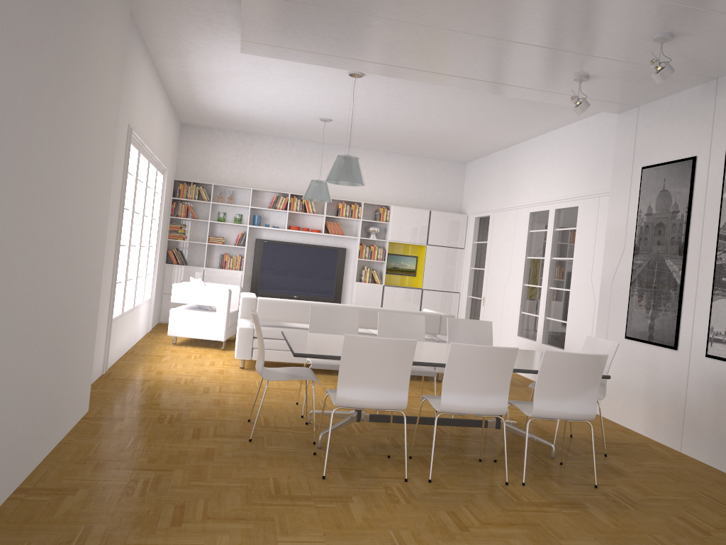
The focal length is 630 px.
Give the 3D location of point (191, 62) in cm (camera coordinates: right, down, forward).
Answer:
(-200, -230, 733)

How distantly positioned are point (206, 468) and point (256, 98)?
5.97 metres

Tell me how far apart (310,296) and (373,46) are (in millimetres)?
6461

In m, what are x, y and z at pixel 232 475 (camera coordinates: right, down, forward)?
(-0.80, 1.33, 3.87)

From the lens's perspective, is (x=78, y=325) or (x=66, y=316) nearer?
(x=66, y=316)

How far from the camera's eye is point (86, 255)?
4.37 metres

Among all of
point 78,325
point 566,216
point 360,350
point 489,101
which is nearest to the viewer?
point 360,350

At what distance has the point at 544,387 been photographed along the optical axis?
427 centimetres

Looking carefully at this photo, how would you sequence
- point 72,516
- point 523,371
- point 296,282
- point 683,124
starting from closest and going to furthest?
point 72,516 → point 523,371 → point 683,124 → point 296,282

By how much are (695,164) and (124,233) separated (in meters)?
5.85

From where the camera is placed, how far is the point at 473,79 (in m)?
6.33

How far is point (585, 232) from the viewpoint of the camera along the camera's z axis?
305 inches

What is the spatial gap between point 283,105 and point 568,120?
12.9ft

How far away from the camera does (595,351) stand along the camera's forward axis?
18.0 feet

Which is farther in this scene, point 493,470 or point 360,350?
point 493,470

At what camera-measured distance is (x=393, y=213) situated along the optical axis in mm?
11534

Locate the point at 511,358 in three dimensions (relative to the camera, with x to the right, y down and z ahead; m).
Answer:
(0.98, 0.65, 4.16)

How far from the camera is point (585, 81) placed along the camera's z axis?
6036mm

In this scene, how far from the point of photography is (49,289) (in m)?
3.56

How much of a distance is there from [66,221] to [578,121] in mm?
6550

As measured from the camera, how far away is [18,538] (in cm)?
281

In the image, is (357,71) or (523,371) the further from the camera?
(357,71)

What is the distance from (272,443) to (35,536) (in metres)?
1.93
